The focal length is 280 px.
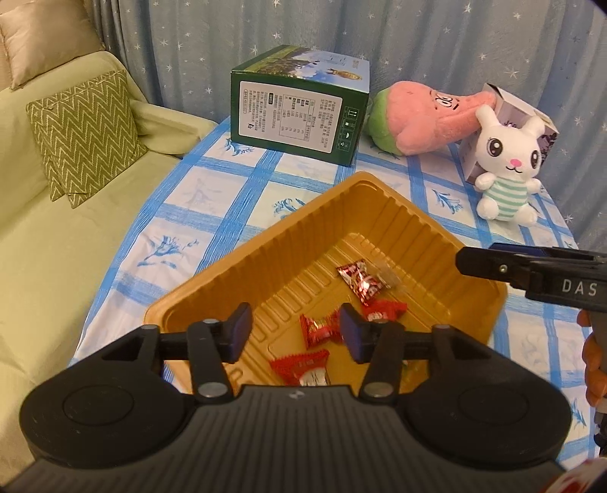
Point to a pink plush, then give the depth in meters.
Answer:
(425,118), 0.397 meters

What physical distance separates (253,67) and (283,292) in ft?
1.067

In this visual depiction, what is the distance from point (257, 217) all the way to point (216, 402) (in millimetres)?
293

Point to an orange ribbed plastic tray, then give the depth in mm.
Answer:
[379,212], 307 mm

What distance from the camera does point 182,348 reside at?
0.087m

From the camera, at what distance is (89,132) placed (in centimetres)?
71.0

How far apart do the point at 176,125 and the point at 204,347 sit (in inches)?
38.39

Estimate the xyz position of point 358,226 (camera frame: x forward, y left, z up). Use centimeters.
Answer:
(33.0, -7.3, 1.6)

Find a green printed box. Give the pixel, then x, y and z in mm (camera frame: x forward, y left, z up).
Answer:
[300,110], at (380, -5, 187)

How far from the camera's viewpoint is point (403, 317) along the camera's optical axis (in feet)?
0.899

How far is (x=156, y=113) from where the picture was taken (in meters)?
0.883

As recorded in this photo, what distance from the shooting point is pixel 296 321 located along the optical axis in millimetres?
263

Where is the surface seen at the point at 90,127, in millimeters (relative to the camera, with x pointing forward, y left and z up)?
(705, 691, 376)

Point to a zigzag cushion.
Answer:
[84, 133]

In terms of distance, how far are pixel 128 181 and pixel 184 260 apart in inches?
30.08

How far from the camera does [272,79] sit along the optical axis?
1.159 ft

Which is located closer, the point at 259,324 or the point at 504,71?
the point at 259,324

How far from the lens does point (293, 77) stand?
1.138ft

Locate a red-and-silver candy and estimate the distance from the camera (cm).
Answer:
[359,281], 28.1 cm

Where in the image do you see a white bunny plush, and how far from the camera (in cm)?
(505, 167), 34.0 cm

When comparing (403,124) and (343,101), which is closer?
(343,101)

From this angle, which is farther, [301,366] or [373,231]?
[373,231]

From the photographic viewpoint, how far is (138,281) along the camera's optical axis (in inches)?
10.47
